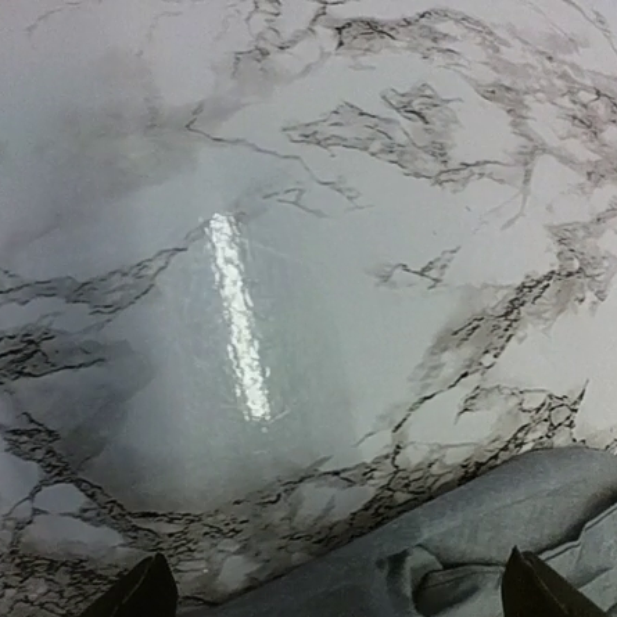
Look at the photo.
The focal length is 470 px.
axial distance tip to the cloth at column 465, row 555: 5.0 cm
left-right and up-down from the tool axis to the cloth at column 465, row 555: 4.8 cm to the right, then 5.4 cm down
